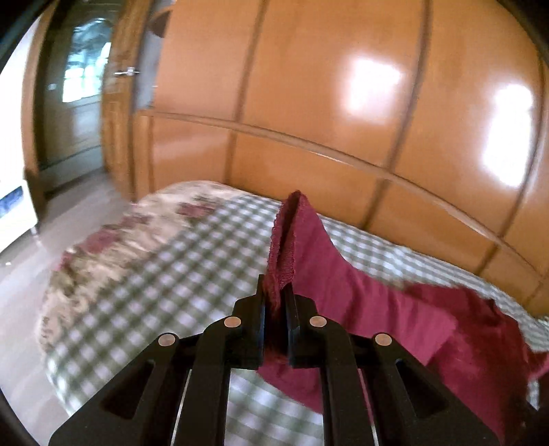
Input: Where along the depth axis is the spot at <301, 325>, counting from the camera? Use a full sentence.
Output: The distance from the camera to the spot at <301, 325> is 76mm.
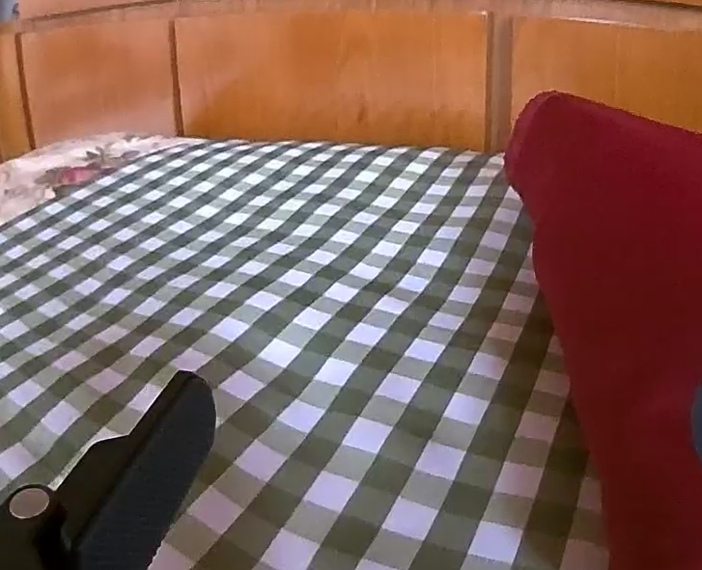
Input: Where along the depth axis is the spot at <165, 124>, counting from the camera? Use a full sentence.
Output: The distance from the camera to the spot at <165, 124> is 692mm.
